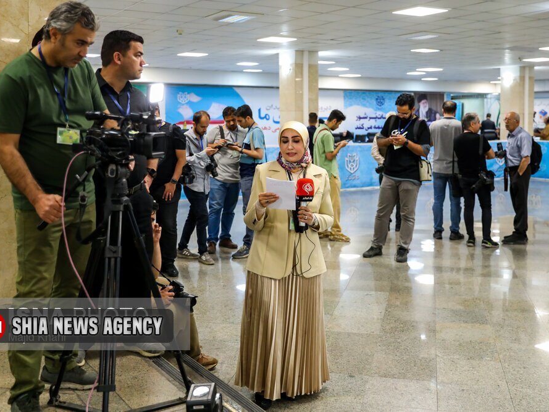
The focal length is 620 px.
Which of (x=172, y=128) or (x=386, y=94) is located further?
(x=386, y=94)

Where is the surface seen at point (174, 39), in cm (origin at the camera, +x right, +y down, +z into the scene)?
(-220, -366, 1374)

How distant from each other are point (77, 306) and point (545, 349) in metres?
3.09

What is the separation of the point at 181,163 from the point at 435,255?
335 cm

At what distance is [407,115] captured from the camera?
22.4 ft

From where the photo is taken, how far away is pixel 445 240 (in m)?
8.43

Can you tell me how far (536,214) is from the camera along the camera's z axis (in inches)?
435

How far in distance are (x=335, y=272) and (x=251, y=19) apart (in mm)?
6257

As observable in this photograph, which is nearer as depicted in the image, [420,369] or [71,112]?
[71,112]

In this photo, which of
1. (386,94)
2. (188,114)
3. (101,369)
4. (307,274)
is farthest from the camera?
(386,94)

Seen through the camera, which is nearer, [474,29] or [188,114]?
[474,29]

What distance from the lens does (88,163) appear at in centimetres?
292

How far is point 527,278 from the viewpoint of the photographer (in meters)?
6.23

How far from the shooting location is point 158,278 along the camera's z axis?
13.1 feet

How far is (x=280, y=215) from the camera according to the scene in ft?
11.0

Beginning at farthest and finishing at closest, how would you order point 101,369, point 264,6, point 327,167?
point 264,6 > point 327,167 > point 101,369

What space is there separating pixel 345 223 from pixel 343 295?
14.9ft

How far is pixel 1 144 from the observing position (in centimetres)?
260

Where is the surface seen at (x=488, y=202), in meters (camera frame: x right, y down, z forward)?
(2.75, -0.05, 7.92)

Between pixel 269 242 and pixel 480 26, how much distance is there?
10.5 m

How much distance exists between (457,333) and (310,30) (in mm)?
9208

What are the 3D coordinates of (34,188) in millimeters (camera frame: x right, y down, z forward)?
(-993, -71, 2583)

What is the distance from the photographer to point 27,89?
104 inches
